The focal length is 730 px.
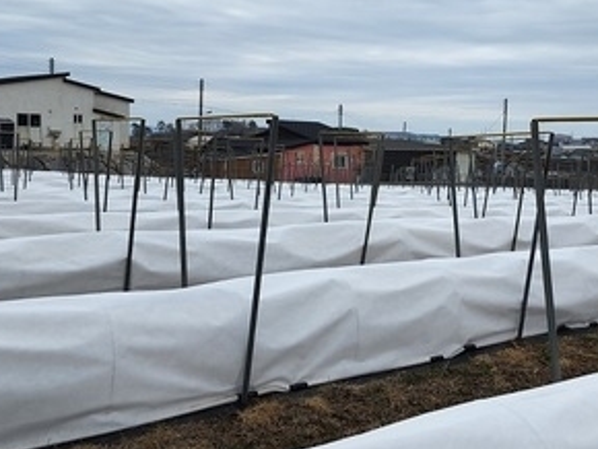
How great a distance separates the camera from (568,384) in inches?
104

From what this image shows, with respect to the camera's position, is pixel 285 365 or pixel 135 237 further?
pixel 135 237

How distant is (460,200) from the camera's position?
1721cm

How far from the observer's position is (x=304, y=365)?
5.05 meters

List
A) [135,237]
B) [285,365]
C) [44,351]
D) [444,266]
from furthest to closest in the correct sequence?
[135,237] > [444,266] > [285,365] > [44,351]

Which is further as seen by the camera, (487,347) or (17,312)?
(487,347)

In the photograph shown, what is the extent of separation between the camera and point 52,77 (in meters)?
41.5

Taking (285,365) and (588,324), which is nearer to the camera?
(285,365)

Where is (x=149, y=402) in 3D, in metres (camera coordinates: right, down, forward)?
(-0.86, 1.05, 4.44)

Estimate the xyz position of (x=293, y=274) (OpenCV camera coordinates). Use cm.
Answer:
(-2, 37, 536)

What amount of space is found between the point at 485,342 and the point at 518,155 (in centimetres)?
1014

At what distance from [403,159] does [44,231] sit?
2946cm

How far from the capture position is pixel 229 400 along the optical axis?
15.5 feet

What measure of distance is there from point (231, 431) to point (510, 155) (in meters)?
13.1

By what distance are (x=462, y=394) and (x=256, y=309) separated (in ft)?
5.12

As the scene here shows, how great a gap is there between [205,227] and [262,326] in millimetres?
5393

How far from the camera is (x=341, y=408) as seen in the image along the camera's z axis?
4.66 m

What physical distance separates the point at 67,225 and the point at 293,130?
3186 cm

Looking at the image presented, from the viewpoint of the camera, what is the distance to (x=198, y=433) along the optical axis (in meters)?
4.33

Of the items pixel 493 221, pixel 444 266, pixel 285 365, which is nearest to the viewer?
pixel 285 365

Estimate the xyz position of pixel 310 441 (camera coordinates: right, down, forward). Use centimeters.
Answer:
(8, 125, 422)

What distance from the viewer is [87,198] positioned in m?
14.7

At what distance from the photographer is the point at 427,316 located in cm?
557
